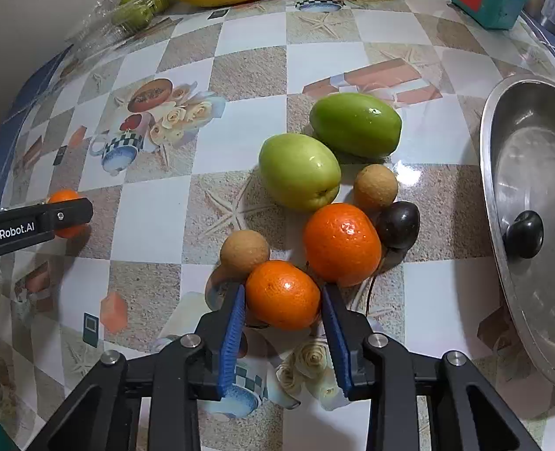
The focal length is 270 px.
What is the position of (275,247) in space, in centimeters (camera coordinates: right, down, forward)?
(-0.1, 1.2, 15.4)

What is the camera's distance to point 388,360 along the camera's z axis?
64 millimetres

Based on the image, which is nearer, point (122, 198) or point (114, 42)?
point (122, 198)

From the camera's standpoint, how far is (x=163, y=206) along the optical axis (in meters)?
0.18

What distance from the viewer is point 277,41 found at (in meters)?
0.20

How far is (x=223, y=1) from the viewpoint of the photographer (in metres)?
0.23

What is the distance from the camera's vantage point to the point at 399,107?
162 mm

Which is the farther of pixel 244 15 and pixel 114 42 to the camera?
pixel 114 42

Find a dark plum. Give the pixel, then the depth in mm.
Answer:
(398, 224), 122 mm

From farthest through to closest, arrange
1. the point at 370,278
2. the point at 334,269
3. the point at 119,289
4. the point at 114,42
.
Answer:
1. the point at 114,42
2. the point at 119,289
3. the point at 370,278
4. the point at 334,269

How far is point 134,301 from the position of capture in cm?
16.1

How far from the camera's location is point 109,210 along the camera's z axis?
18.7 centimetres

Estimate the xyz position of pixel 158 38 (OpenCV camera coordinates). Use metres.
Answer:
(-0.144, -0.224, 0.242)

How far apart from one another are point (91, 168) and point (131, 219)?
87mm

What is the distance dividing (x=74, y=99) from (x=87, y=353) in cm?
30.7

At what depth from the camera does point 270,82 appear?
0.19m

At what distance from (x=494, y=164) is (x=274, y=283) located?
0.16 meters

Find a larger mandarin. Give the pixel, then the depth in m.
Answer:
(342, 244), 0.113 m

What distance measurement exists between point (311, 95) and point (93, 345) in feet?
0.82
